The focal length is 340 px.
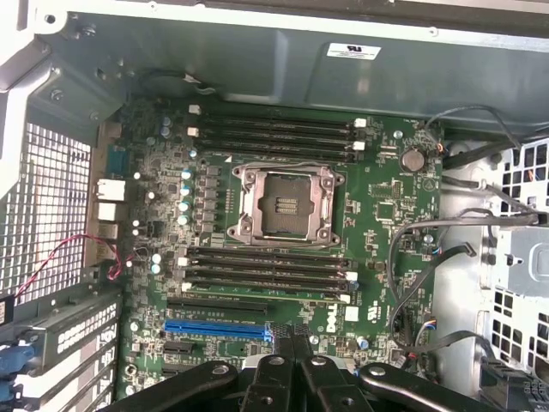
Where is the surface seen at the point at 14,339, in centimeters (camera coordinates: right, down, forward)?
(-15.3, 7.6, 19.7)

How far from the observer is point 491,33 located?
0.559 ft

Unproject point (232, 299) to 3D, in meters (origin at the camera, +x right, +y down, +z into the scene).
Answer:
(-0.038, 0.082, 0.312)

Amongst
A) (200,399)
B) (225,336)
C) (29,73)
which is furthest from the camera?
(225,336)

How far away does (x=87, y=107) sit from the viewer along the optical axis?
0.772 feet

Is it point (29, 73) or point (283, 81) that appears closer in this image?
point (29, 73)

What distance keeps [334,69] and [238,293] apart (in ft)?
0.667

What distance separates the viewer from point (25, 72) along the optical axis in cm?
17.8

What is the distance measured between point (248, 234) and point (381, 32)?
195mm

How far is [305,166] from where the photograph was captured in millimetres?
312

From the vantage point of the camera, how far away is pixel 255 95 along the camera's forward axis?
0.304 meters

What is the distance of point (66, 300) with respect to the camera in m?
0.254

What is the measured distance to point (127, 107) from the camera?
31.4cm

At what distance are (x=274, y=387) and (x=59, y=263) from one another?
0.223 meters

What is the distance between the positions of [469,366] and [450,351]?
0.024 meters

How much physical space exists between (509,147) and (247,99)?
0.836 feet

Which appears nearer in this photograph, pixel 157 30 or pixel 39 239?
pixel 157 30

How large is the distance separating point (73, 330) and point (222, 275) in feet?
0.406

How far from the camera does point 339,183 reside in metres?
0.314

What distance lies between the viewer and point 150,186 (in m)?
0.313

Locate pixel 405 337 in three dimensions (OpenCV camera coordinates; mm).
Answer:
(119, 116, 304)

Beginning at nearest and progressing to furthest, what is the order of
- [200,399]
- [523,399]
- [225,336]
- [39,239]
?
[200,399]
[39,239]
[523,399]
[225,336]
